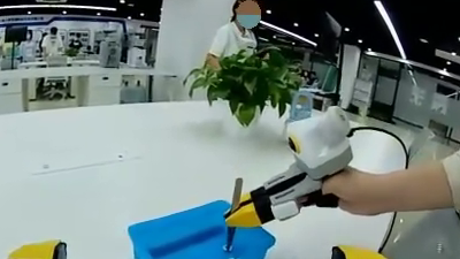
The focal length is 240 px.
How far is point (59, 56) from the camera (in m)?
3.631
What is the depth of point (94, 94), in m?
2.421
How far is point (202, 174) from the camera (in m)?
0.571
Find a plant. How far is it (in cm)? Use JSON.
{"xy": [253, 81], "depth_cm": 72.2}
